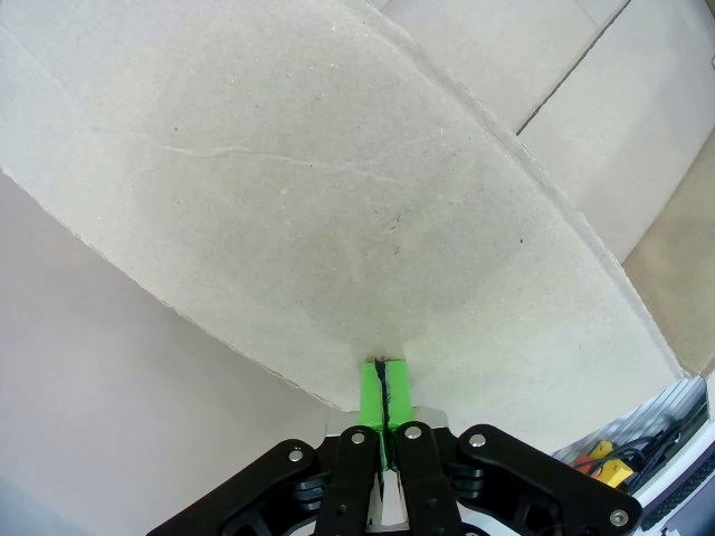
How much distance separates the camera from point (469, 452) (inches)? Answer: 3.7
Farther one, point (495, 298) or point (479, 59)? Answer: point (479, 59)
What's the camera depth reading for point (182, 453) (inches)? Answer: 10.0
Calculate the distance from point (495, 298) to point (469, 452). Report lengths in inches. Answer: 2.1
Do you think point (626, 236) or point (562, 326) is closer to the camera? Answer: point (562, 326)
